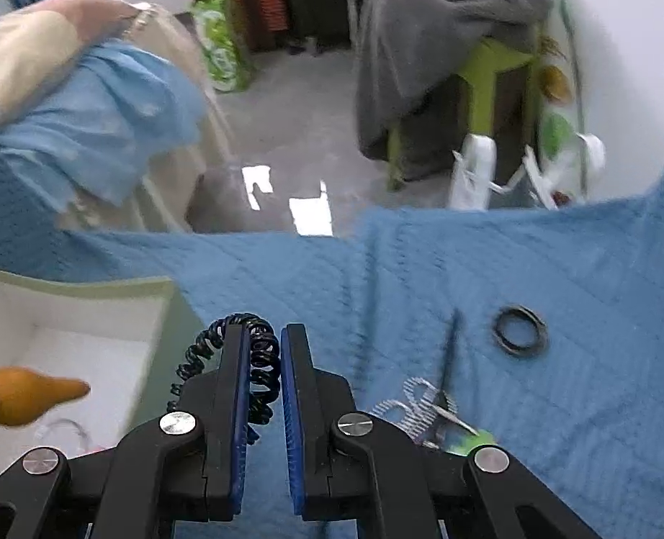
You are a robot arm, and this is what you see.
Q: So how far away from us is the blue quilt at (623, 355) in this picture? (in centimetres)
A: 33.4 centimetres.
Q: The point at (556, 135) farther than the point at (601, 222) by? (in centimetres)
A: 34.8 centimetres.
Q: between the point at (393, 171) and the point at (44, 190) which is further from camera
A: The point at (393, 171).
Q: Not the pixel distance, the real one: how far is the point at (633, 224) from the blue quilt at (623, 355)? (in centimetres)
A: 15.6 centimetres.
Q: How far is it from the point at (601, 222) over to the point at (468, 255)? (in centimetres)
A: 17.1 centimetres.
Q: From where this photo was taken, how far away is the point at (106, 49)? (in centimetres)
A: 57.7 centimetres.
